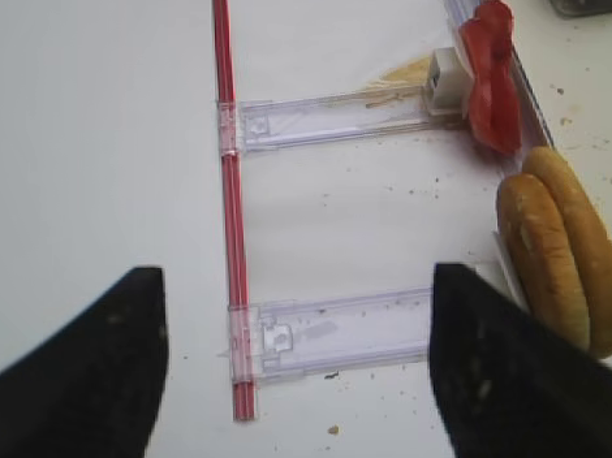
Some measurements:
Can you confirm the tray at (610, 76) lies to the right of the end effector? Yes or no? yes
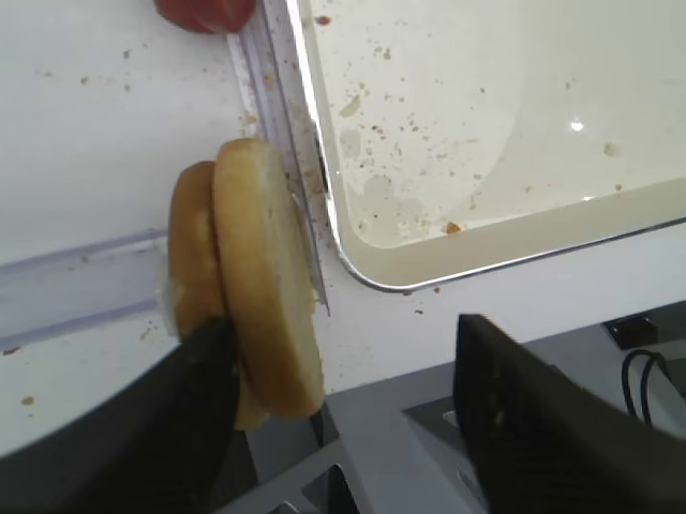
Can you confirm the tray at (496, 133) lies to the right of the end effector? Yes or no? yes
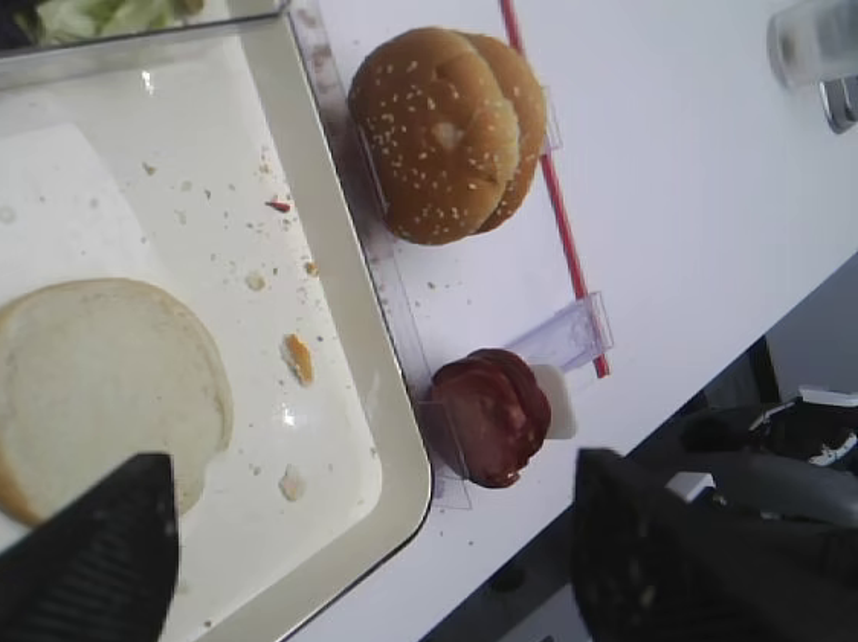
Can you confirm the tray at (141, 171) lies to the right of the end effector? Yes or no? no
